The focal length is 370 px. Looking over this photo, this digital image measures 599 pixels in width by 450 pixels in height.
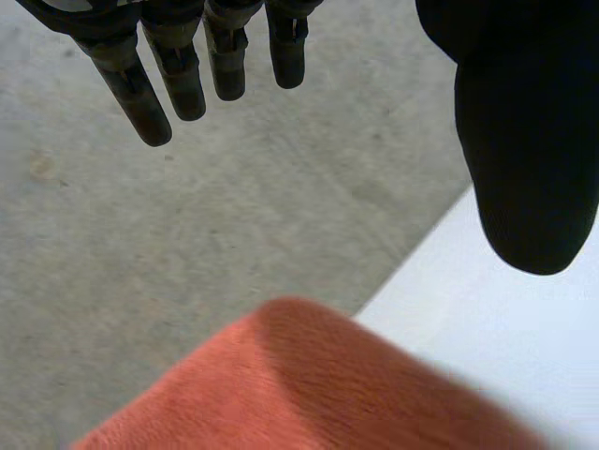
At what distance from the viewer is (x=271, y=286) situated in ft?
1.559

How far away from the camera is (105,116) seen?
0.447 metres

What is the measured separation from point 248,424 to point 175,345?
358mm

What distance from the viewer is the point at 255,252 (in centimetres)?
47.4

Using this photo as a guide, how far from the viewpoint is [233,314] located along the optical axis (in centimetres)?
46.2

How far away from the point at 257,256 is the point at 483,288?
0.871 ft

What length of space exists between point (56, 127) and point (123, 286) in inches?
8.06

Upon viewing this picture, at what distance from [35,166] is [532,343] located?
518 mm

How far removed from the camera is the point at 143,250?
44.5 centimetres

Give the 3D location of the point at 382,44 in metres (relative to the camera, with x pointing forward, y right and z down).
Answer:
(0.540, 0.121, -0.271)

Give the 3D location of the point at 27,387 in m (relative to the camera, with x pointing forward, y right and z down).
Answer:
(0.407, -0.305, 0.178)

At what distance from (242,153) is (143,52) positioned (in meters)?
0.177

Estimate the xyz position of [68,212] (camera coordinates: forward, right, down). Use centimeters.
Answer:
(43.0, -27.3, -1.9)

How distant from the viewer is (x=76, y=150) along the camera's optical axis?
437 millimetres

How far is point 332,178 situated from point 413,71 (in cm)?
21.2

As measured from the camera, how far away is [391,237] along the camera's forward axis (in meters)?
0.518

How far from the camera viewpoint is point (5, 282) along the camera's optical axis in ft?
1.345

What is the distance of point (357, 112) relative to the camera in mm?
522

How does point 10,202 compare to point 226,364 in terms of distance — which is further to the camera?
point 10,202

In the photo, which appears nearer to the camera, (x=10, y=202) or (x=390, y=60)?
(x=10, y=202)

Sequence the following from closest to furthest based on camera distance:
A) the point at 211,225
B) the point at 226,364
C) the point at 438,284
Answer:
1. the point at 226,364
2. the point at 438,284
3. the point at 211,225

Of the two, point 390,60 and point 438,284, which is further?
point 390,60

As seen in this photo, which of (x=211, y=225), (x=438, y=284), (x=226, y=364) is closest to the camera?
(x=226, y=364)
